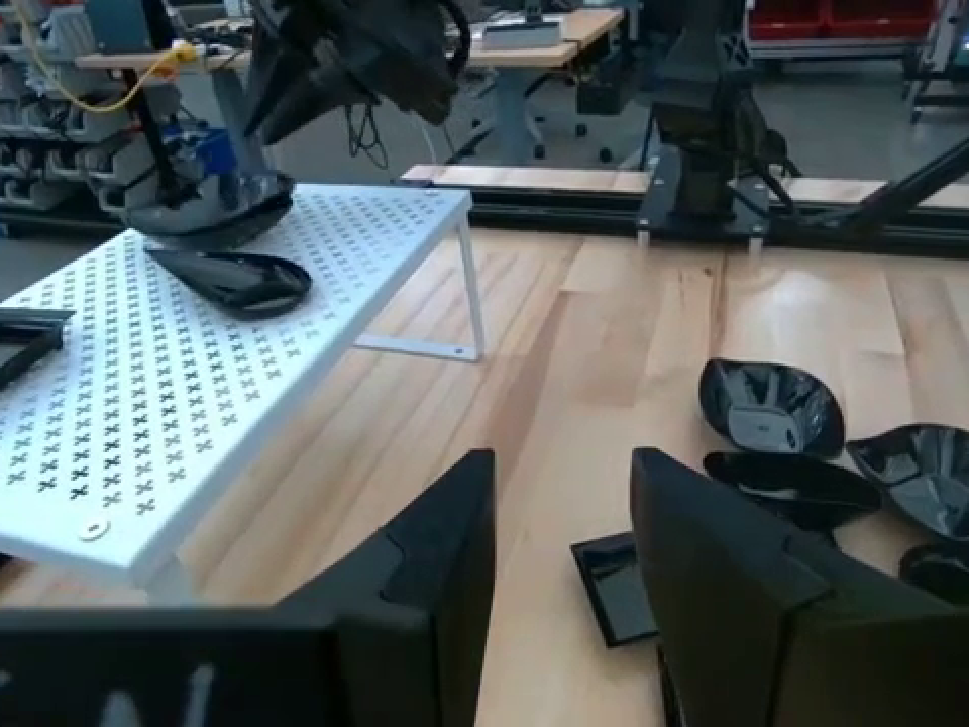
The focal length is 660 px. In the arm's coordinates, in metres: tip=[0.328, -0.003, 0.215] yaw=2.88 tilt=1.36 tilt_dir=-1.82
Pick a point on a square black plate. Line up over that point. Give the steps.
Square black plate: pixel (608, 554)
Spot straight below the gripper: below the picture
Offset right in the picture ≈ 0.033 m
Offset up in the picture ≈ 0.161 m
Picture right, in the arm's axes = (cos(yaw), sin(yaw)) = (cos(2.88), sin(2.88)) = (-0.966, 0.259)
Picture up, in the arm's axes = (-sin(yaw), cos(yaw)) = (-0.259, -0.966)
Move = offset right × picture right + offset up × picture up = 0.033 × (-0.966, 0.259) + 0.161 × (-0.259, -0.966) = (-0.074, -0.147) m
Goal = tip + move = (0.328, -0.003) + (-0.074, -0.147) = (0.254, -0.150) m
Distance to move = √((-0.074)² + (-0.147)²) = 0.165 m
Lined up before the move (within 0.02 m)? 0.165 ≥ 0.02, so no
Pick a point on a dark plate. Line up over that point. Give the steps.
Dark plate: pixel (818, 495)
Spot straight below the gripper: below the picture
Offset right in the picture ≈ 0.148 m
Offset up in the picture ≈ 0.179 m
Picture right, in the arm's axes = (cos(yaw), sin(yaw)) = (cos(2.88), sin(2.88)) = (-0.966, 0.259)
Picture up, in the arm's axes = (-sin(yaw), cos(yaw)) = (-0.259, -0.966)
Move = offset right × picture right + offset up × picture up = 0.148 × (-0.966, 0.259) + 0.179 × (-0.259, -0.966) = (-0.189, -0.135) m
Goal = tip + move = (0.328, -0.003) + (-0.189, -0.135) = (0.139, -0.138) m
Distance to move = √((-0.189)² + (-0.135)²) = 0.232 m
Lined up before the move (within 0.02 m)? 0.232 ≥ 0.02, so no
